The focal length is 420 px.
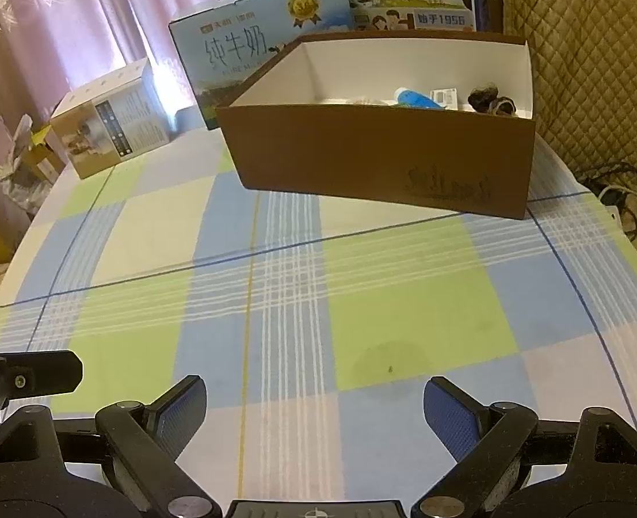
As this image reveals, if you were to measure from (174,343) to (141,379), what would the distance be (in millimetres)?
47

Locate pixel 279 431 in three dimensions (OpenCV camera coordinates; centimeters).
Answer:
(-3.0, 13.0, 30.7)

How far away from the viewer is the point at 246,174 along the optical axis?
51.9 centimetres

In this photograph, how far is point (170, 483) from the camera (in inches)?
2.40

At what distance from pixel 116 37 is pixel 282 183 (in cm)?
131.1

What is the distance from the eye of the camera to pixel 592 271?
1.126 ft

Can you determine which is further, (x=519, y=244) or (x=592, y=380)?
(x=519, y=244)

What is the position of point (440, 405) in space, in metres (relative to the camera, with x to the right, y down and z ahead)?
(0.035, 0.041, 0.115)

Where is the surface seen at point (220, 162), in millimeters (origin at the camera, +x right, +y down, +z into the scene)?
(-142, -141, 605)

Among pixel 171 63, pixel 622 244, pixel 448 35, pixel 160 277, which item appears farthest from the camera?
pixel 171 63

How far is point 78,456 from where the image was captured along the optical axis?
75 mm

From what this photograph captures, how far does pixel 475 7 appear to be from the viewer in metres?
0.54

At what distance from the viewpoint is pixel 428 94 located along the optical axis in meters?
0.59

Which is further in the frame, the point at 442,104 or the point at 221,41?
the point at 221,41

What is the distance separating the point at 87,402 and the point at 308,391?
0.725 feet

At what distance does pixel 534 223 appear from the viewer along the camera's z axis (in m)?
0.40

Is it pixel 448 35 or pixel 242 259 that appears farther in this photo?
pixel 448 35

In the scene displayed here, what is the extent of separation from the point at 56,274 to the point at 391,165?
17.76 inches

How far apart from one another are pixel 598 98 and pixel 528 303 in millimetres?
674

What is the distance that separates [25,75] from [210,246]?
1575mm

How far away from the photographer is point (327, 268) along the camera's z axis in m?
0.42

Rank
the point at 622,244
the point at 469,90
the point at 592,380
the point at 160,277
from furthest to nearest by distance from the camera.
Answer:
1. the point at 469,90
2. the point at 160,277
3. the point at 622,244
4. the point at 592,380

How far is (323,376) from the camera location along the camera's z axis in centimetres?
33.5
